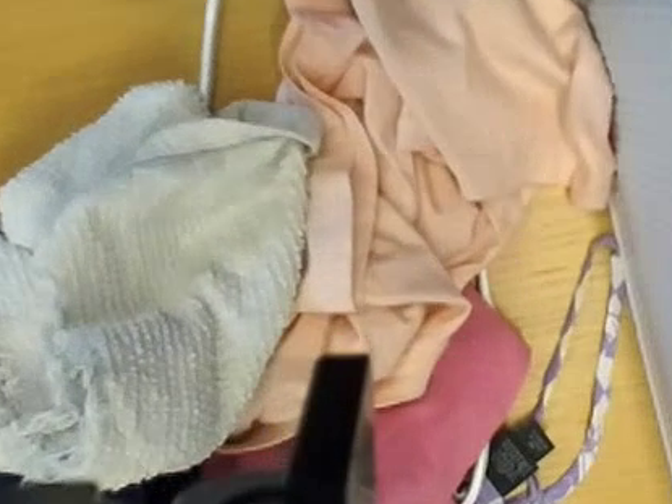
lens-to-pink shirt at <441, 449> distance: 0.557 m.
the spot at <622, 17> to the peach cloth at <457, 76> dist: 0.079 m.
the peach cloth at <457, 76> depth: 0.520 m.
